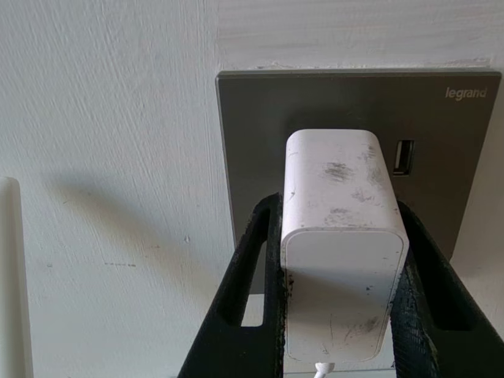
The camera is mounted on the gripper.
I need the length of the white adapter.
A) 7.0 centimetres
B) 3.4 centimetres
A
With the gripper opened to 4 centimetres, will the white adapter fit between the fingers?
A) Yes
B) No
A
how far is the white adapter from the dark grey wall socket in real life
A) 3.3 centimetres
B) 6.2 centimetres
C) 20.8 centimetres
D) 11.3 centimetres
B
